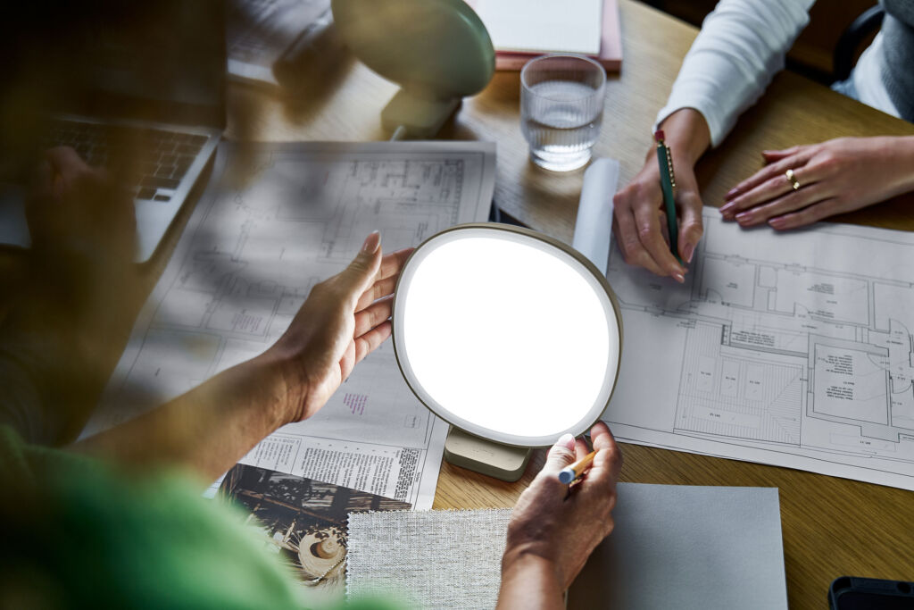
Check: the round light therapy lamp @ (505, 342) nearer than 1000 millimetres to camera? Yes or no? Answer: yes
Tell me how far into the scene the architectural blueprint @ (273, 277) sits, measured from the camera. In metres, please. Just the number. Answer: 0.978
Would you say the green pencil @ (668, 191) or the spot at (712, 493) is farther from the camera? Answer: green pencil @ (668, 191)
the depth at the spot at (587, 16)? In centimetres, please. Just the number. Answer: 119.5
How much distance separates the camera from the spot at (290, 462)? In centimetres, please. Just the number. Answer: 82.4
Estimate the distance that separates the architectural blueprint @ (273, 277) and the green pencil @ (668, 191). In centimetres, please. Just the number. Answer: 45.7
